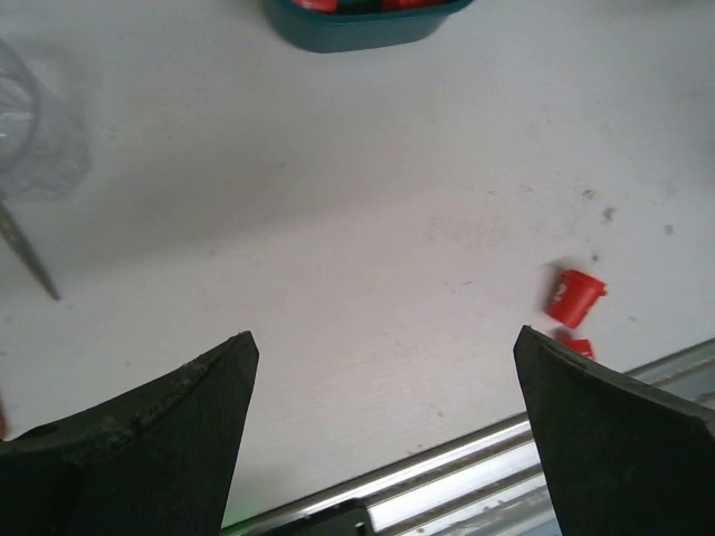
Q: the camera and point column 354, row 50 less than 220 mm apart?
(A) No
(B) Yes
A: (A)
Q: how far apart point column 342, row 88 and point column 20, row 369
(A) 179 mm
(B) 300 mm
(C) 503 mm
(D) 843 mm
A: (B)
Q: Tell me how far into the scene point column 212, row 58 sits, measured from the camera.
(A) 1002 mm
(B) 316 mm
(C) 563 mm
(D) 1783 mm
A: (B)
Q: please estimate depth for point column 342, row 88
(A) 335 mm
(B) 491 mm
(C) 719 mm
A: (A)
